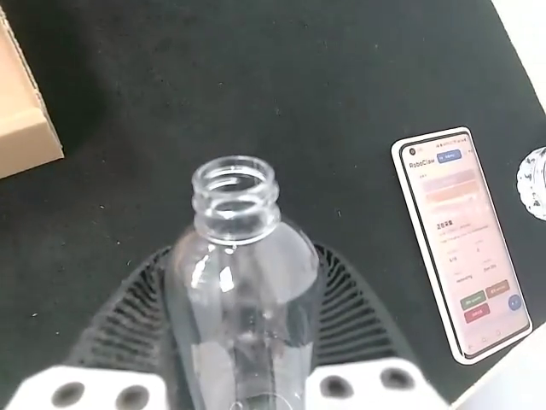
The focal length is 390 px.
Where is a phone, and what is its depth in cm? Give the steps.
Position in the image: (461, 248)
Edges: (426, 134), (496, 350)
Size in pixels = √((496 − 426)² + (350 − 134)²) = 227 px
Actual size ≈ 16.0 cm
Depth = focal length × actual size / size in pixels = 390 × 16.0 / 227 = 27.5 cm
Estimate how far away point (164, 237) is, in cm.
21.9
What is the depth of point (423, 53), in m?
0.298
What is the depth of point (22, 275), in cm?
19.6
